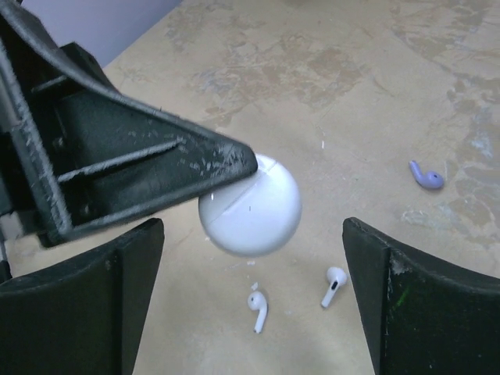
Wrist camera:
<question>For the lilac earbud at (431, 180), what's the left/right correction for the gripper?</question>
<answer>0.15 meters right</answer>
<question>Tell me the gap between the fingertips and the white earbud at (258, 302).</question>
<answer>0.14 meters</answer>
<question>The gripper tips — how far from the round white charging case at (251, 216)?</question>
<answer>0.01 meters</answer>
